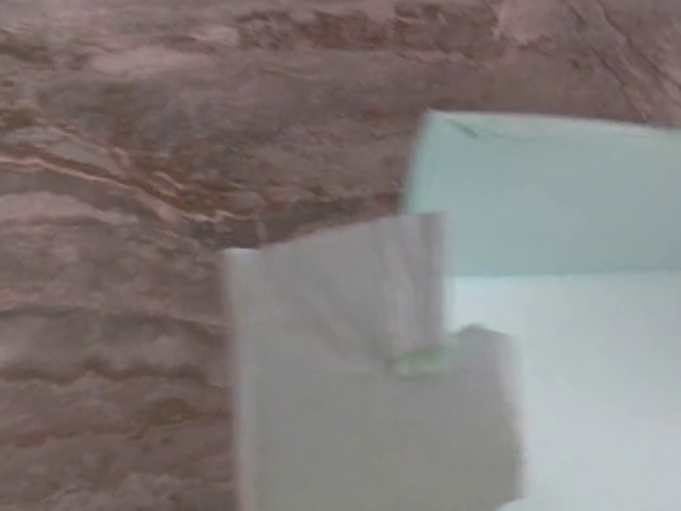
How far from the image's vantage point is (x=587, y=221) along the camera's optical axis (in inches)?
5.71

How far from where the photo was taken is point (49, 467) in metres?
0.176

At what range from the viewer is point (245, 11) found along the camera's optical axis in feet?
1.056

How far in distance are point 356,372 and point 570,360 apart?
0.078 metres

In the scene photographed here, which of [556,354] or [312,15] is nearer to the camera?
[556,354]

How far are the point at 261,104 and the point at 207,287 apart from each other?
8.7cm

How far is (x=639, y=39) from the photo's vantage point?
37.3 centimetres

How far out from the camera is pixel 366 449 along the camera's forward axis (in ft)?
0.300

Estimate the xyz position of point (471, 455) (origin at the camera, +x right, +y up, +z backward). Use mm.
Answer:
(14, -22, -86)

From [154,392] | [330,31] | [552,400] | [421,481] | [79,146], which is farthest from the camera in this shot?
[330,31]

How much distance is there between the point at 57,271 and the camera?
215mm

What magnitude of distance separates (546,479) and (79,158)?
6.53 inches

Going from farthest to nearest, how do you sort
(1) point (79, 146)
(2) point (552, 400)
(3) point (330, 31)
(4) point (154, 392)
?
(3) point (330, 31), (1) point (79, 146), (4) point (154, 392), (2) point (552, 400)

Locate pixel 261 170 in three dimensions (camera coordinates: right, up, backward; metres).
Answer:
(-0.023, 0.026, -0.256)

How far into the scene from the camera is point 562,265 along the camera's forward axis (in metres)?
0.157

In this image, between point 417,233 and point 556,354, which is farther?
point 556,354

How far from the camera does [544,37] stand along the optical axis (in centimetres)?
35.6

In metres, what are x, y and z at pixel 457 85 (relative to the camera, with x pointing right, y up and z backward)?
(0.046, 0.065, -0.313)

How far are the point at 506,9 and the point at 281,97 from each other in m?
0.138

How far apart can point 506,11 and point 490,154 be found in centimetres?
26.3

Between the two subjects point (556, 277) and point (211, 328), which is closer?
point (556, 277)

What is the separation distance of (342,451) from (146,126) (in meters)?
0.190

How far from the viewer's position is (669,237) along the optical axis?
0.155m
